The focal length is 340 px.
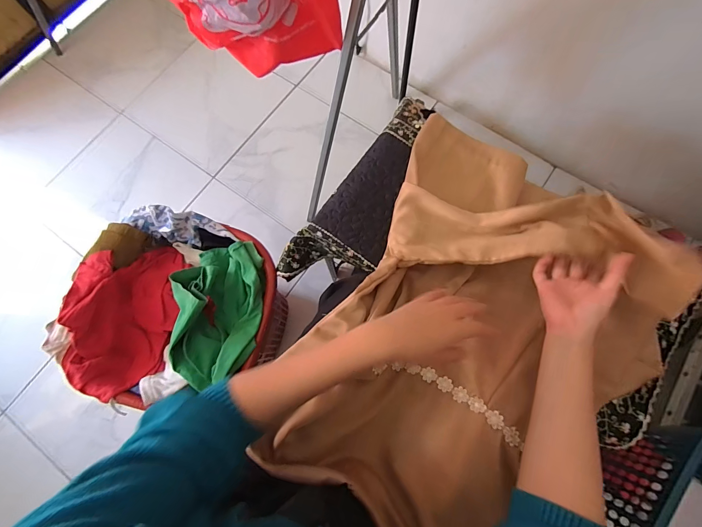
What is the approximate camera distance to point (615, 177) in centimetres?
117.0

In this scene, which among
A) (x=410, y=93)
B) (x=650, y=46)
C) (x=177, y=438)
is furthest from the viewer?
(x=410, y=93)

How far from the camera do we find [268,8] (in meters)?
0.569

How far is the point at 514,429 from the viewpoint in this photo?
433mm

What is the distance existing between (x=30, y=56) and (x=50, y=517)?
6.578 feet

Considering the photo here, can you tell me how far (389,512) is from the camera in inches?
17.14

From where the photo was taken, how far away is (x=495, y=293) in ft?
1.846

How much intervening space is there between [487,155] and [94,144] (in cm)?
148.7

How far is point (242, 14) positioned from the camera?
560 millimetres

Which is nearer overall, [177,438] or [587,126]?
[177,438]

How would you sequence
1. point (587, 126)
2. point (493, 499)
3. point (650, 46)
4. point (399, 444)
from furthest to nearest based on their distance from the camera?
point (587, 126), point (650, 46), point (399, 444), point (493, 499)

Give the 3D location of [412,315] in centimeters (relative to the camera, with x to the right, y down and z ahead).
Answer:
(6.6, 5.6, 36.6)

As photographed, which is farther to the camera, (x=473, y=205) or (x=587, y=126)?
(x=587, y=126)

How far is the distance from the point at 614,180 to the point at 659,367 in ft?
2.956

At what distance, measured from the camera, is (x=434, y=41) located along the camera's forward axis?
43.71 inches

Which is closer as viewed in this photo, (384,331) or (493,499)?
(384,331)

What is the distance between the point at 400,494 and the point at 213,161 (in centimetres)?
132.2

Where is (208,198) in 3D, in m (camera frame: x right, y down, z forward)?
(-0.515, -0.234, 1.217)

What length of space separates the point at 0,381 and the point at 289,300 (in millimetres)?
987

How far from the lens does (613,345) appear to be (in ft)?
1.743

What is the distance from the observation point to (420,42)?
113.2cm

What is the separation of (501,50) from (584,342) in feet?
3.217

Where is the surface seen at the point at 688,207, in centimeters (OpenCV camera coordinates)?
(106.3, -17.7, 105.6)
